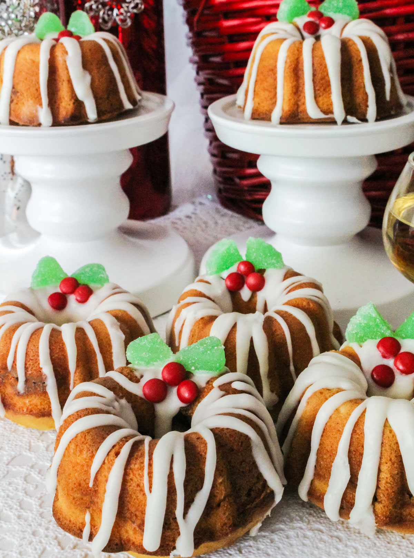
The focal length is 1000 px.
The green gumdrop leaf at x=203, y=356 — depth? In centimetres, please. 46.4 cm
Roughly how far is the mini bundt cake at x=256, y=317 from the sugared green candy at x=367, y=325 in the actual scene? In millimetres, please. 60 mm
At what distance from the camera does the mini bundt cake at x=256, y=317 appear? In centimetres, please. 51.4 cm
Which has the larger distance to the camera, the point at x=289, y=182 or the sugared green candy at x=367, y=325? the point at x=289, y=182
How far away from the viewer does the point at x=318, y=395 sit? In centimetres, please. 46.1 cm
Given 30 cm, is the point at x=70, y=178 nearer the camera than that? no
